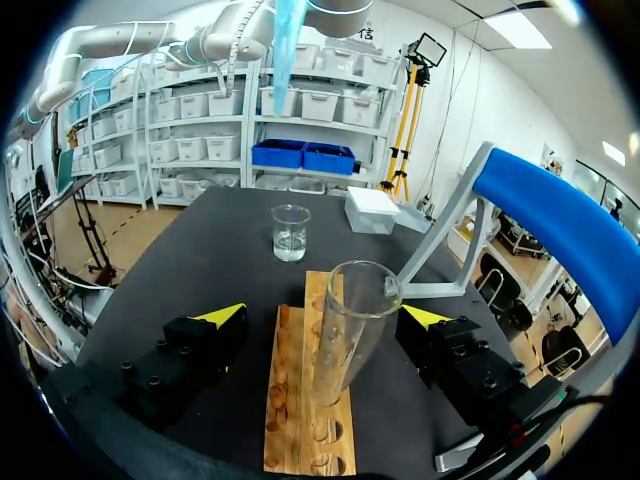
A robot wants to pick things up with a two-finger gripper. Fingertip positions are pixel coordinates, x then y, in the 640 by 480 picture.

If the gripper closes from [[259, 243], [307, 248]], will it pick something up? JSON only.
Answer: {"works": false, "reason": "slips"}

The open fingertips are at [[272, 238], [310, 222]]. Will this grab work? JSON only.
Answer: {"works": true}

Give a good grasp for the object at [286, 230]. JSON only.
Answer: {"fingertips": [[265, 227], [314, 230]]}

